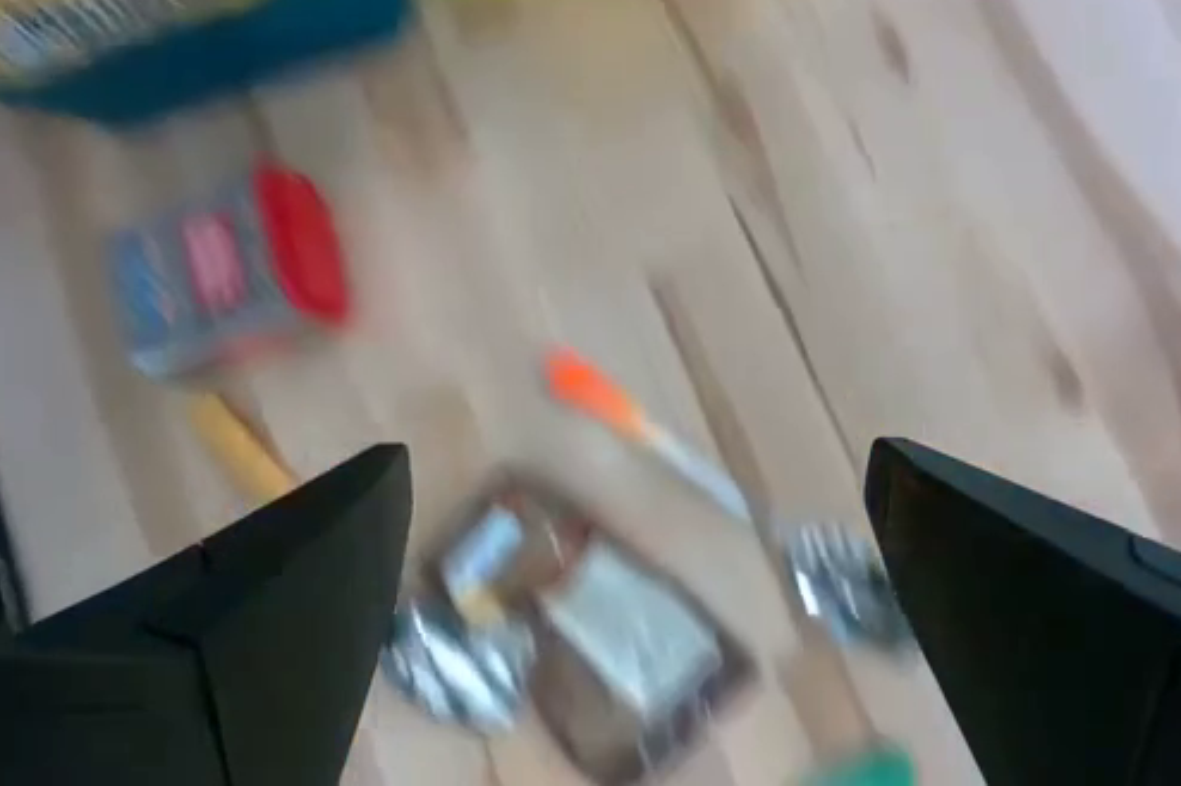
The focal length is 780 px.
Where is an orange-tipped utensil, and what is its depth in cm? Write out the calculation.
Pixel: (584, 390)
Edges: (549, 364), (745, 497)
Apparent size = √((745 − 549)² + (497 − 364)²) = 237 px
True size ≈ 9.3 cm
Depth = focal length × true size ÷ apparent size = 780 × 9.3 ÷ 237 = 30.6 cm
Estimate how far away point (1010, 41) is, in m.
0.301
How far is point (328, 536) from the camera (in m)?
0.079
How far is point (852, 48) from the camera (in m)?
0.312
